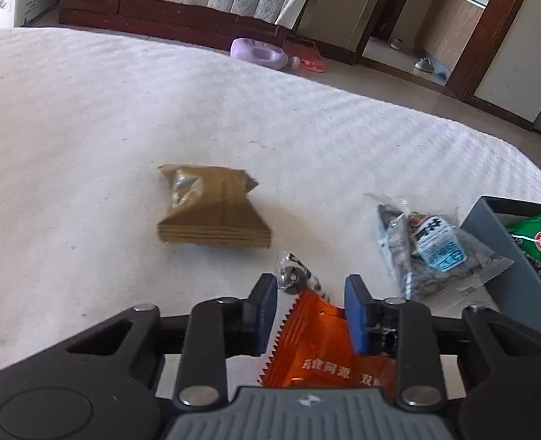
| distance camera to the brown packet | 7.3 in |
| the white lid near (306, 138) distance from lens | Can't see any white lid |
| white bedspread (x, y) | (60, 141) |
